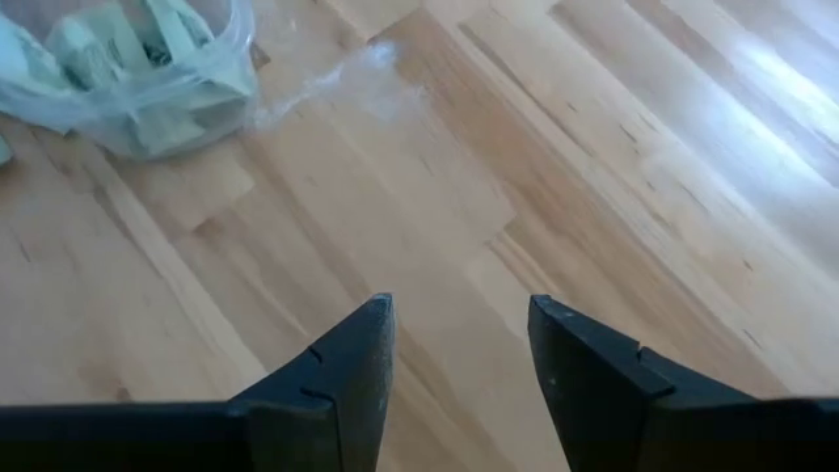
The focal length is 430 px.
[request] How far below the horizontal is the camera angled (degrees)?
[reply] 74°
